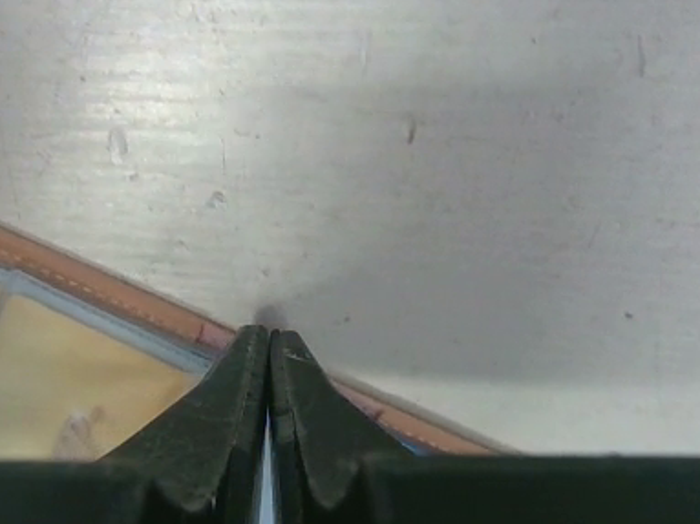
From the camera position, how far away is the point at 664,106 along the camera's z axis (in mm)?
126

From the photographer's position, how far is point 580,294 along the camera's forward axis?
0.145 meters

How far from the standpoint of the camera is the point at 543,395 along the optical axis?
158mm

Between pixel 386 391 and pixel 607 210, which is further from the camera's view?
pixel 386 391

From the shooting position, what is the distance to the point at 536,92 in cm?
12.5

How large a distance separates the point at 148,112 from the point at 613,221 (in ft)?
0.286

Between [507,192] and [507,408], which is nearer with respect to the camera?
[507,192]

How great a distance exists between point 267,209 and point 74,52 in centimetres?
4.5

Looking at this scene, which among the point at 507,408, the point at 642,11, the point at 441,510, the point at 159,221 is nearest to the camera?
the point at 441,510

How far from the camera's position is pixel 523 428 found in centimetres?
16.2

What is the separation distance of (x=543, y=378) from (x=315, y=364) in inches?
2.34

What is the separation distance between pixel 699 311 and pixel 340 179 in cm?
7.5

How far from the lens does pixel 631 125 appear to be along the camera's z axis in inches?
5.02

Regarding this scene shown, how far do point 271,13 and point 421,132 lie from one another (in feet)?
0.109

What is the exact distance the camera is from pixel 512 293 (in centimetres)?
14.5

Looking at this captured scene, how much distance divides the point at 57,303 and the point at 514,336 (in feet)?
0.314

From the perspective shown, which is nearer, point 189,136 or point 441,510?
point 441,510

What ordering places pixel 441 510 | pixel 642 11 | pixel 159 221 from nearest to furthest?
pixel 441 510 → pixel 642 11 → pixel 159 221

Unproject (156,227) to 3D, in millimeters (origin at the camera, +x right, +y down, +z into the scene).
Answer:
(-38, -7, 139)

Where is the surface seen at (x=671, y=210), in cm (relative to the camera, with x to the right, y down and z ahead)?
(5.8, -0.9, 13.5)

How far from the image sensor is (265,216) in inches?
5.41

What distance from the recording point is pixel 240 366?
116 millimetres

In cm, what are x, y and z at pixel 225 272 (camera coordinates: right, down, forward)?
(-2.5, 0.2, 14.4)
